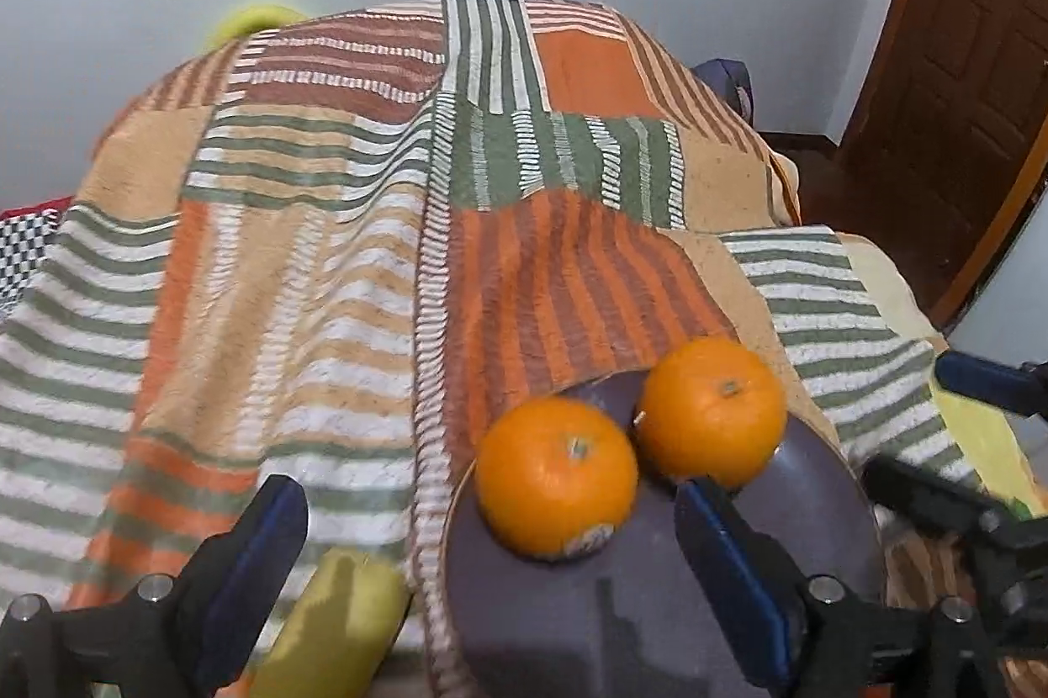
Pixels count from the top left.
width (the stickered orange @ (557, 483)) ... 6.3 centimeters
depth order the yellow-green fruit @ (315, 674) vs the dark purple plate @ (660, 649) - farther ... The dark purple plate
